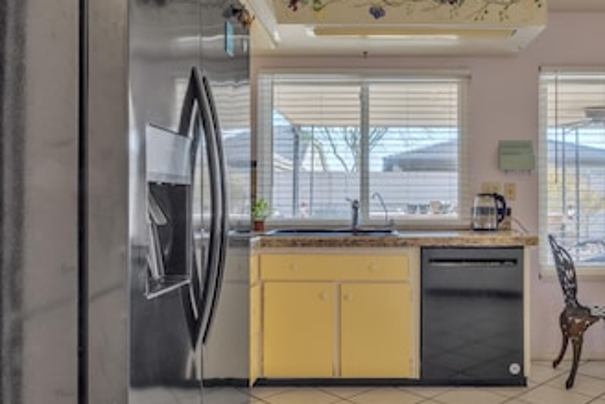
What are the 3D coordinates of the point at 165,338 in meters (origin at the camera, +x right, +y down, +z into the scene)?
(-0.30, 0.31, 1.26)

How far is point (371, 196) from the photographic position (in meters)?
4.09

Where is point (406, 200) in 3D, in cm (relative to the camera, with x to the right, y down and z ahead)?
(83, -2, 405)

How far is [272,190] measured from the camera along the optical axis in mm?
4217

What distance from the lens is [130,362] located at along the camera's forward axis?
112 centimetres

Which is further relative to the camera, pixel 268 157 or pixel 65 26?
pixel 268 157

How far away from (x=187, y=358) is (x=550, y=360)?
3.30 metres

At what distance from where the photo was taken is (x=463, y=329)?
325 centimetres

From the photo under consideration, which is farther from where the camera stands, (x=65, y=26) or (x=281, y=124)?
(x=281, y=124)

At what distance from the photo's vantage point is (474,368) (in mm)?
3258

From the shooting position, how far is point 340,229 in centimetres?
406

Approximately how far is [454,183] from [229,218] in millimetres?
2704

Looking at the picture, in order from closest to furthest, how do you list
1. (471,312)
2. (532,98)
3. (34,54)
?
(34,54) < (471,312) < (532,98)

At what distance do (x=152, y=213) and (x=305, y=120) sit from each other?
3004mm

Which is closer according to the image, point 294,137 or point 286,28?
point 286,28

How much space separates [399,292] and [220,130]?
2.09m

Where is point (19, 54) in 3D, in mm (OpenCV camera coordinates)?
(-495, -266, 1037)

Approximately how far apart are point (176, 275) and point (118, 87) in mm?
483

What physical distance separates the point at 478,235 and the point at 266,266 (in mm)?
1374

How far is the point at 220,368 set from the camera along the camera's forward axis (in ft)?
5.42

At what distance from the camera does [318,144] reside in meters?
4.16

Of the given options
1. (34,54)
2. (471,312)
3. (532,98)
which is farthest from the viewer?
(532,98)

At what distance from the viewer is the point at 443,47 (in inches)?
146
